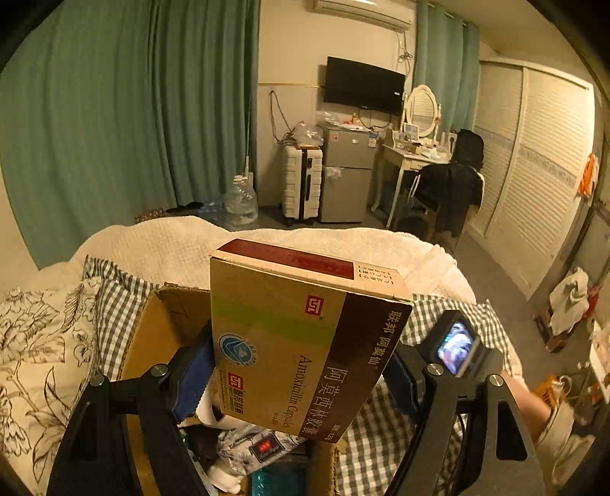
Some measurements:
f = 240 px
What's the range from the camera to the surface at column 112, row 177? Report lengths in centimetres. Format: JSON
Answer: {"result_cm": 106.5}
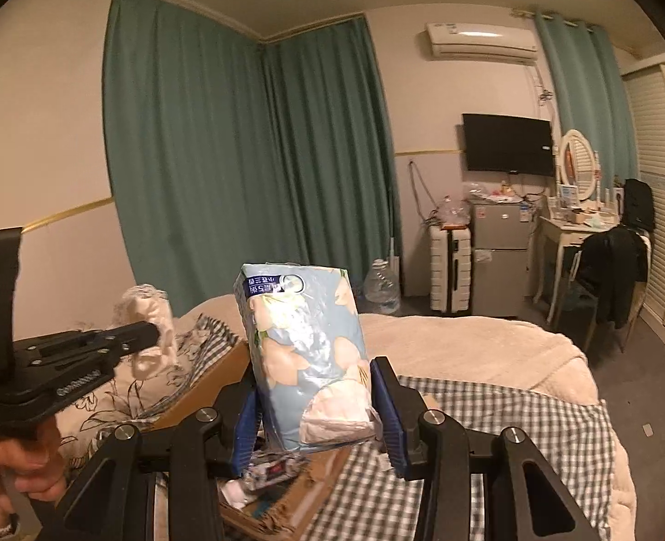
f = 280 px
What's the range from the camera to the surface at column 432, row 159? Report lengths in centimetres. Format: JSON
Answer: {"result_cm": 191.0}
